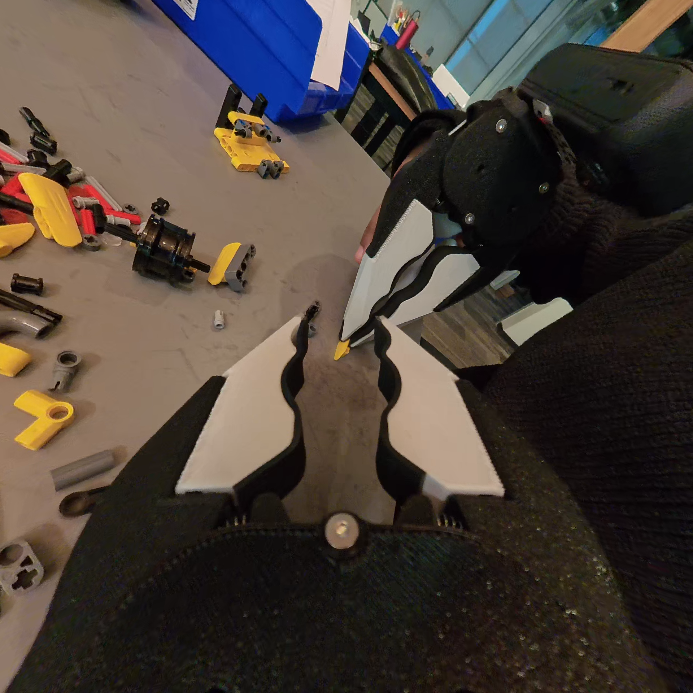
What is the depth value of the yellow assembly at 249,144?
26.7 centimeters
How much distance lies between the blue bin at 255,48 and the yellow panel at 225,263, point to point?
27.5 centimeters
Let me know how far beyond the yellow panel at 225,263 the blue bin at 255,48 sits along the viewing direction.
11.4 centimeters
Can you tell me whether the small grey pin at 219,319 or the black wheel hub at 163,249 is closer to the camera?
The black wheel hub
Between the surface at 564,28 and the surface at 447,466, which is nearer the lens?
The surface at 447,466
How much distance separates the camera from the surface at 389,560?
4.8 centimeters
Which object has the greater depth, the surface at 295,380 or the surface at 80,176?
The surface at 80,176
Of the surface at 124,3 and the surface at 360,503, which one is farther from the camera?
The surface at 124,3
